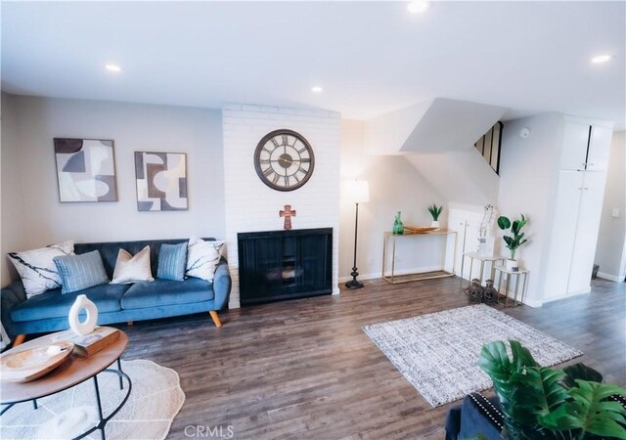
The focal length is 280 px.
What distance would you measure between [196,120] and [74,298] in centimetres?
230

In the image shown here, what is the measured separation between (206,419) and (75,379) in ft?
2.67

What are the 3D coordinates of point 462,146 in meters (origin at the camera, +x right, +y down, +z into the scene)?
(1.94, -0.96, 3.68)

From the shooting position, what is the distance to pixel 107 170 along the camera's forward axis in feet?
10.8

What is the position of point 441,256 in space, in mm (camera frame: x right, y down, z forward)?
(2270, 647, 5000)

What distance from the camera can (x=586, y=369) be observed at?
3.86 feet

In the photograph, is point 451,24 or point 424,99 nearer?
point 451,24

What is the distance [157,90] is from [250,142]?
3.44 ft

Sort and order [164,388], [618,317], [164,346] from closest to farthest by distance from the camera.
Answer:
[164,388] < [164,346] < [618,317]

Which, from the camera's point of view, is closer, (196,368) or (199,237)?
(196,368)

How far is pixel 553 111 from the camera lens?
10.9ft

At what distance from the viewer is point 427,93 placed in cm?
275

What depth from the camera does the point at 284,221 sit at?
3676 mm

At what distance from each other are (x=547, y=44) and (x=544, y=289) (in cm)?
323

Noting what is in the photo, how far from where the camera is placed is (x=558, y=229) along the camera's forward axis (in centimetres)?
362

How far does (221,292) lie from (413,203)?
3302 mm

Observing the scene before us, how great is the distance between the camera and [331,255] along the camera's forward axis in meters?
3.92

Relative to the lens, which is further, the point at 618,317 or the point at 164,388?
the point at 618,317

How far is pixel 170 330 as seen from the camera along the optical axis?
2.97 metres

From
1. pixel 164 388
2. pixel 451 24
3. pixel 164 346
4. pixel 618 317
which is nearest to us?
pixel 451 24

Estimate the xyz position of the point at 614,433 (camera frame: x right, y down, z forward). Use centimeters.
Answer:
(83, 59, 78)

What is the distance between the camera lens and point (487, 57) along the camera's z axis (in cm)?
192

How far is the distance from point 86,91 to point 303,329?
10.8ft
